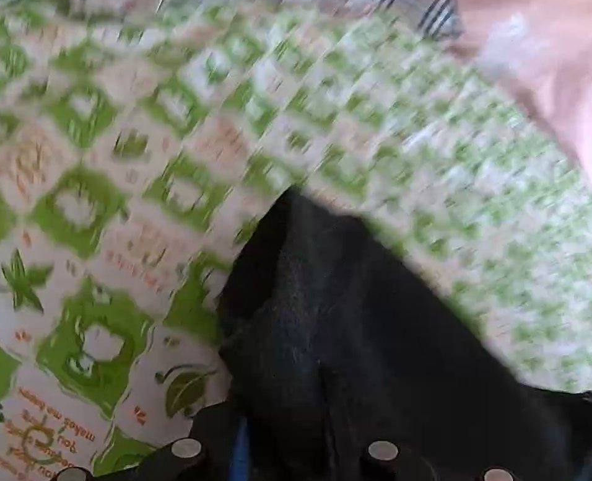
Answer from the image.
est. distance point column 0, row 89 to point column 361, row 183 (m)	0.250
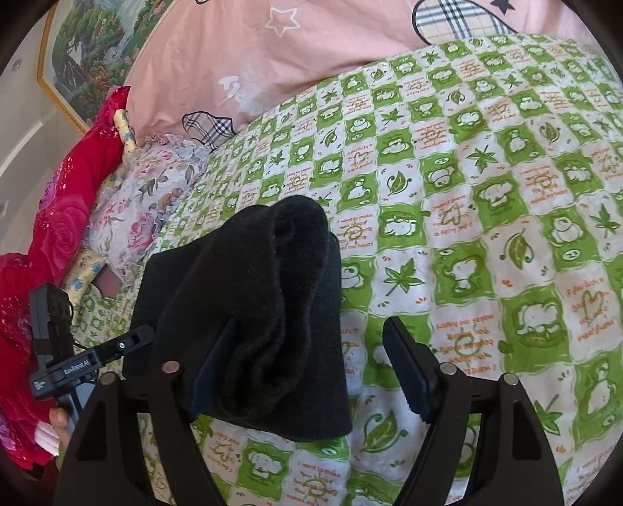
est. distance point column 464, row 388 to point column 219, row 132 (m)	0.571
